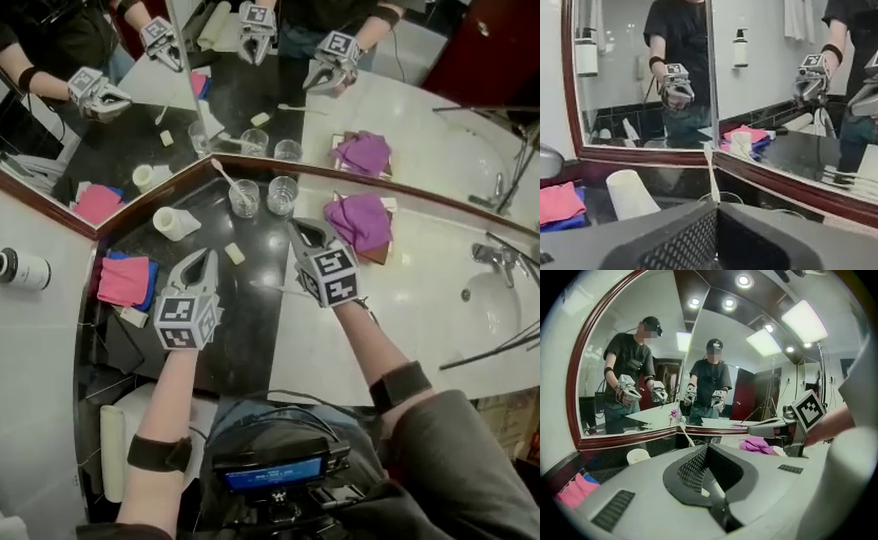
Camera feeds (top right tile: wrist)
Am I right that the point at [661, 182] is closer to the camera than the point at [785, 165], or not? Yes
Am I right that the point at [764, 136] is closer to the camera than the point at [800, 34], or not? Yes
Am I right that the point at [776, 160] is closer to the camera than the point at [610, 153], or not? No
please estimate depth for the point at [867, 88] About 12.4 in from the camera.
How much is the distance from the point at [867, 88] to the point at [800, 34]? 38.5 in or so.
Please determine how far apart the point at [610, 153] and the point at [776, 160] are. My estimate is 20.4 in.
